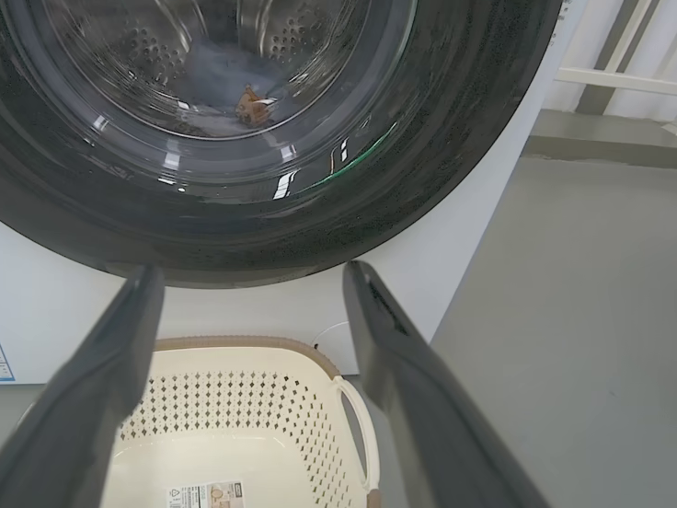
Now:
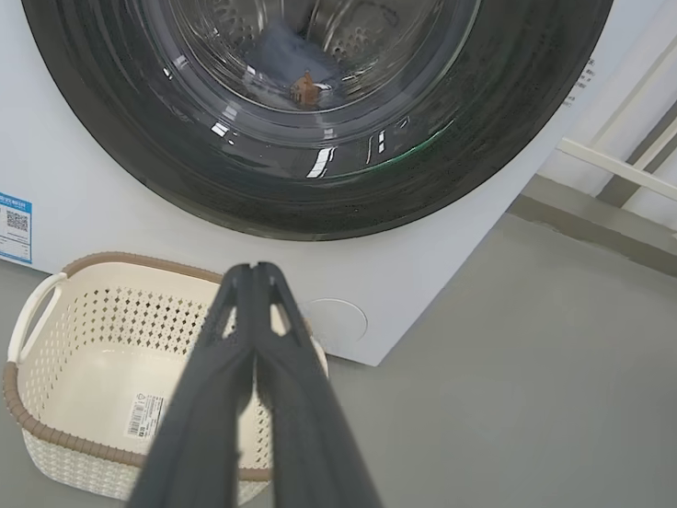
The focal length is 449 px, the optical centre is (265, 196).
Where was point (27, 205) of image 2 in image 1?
out of view
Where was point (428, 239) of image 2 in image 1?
[432, 231]
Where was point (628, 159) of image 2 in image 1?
[597, 65]
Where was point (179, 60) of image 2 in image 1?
[98, 121]
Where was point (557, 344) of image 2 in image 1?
[588, 278]
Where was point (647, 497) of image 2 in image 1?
out of view
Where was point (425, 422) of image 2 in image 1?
[483, 413]
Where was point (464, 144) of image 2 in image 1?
[444, 125]
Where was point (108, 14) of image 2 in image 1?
out of view
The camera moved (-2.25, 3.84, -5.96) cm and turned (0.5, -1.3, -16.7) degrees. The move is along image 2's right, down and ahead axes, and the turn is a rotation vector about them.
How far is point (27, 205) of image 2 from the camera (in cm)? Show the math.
Same point in image 1: out of view, so can't triangulate
Depth ≈ 51.5 cm
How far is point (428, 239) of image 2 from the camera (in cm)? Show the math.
Same point in image 1: (432, 231)
Lens distortion: small
Corrected for the turn = (432, 231) rotated by (-0.5, 1.3, 16.7) degrees = (426, 284)
Parallax in y = 284 - 239 = 45 px
Pixels from centre = 284 - 196 = 88 px
Depth = (focal length · move down - pixels from centre · move ahead) / parallax = (449 · 3.84 - 88 · (-5.96)) / 45 = (1724.16 - (-524.48)) / 45 = 2248.64 / 45 = 50.0 cm
